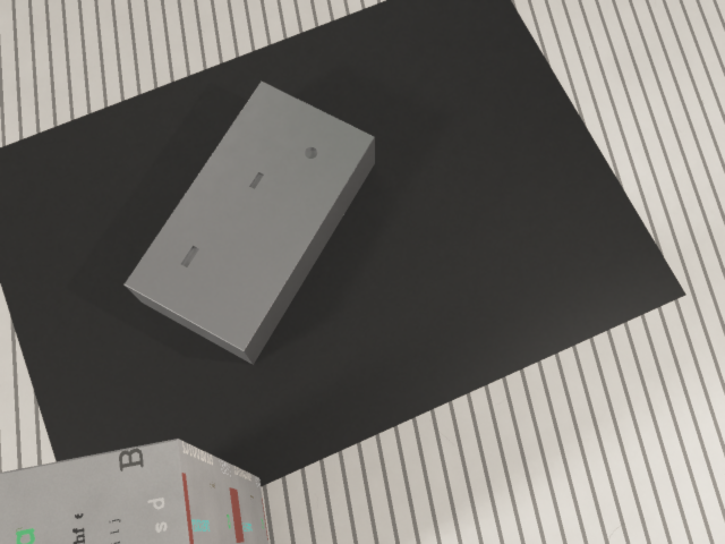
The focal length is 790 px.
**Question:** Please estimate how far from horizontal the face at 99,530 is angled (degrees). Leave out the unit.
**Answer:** 0

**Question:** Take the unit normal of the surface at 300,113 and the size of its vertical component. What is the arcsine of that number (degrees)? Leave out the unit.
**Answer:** 90

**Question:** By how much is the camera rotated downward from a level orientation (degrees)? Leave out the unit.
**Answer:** 72

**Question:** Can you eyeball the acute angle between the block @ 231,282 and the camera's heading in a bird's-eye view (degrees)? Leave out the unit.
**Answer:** 31

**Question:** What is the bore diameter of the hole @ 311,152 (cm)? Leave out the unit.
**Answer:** 1

